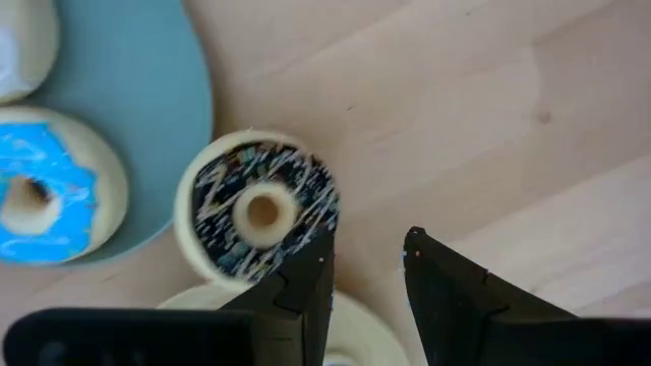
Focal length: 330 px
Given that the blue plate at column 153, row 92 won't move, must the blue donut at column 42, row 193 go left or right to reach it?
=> right
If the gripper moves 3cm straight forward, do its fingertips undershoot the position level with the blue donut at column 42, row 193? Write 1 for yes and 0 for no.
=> 1
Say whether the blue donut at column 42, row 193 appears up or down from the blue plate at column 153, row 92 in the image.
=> down
